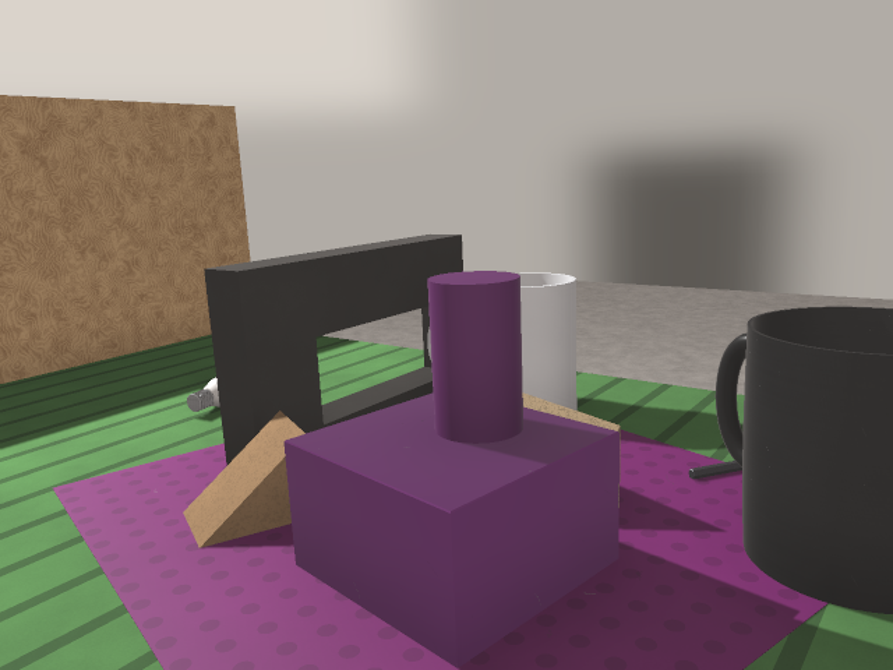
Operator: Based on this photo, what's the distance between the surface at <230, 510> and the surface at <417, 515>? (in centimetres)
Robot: around 13.7 centimeters
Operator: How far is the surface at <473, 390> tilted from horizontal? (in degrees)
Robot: around 90 deg
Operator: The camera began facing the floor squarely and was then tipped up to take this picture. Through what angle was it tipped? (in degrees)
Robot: around 77 deg
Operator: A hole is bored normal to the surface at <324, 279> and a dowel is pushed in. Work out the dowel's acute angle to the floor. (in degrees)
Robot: around 0 deg
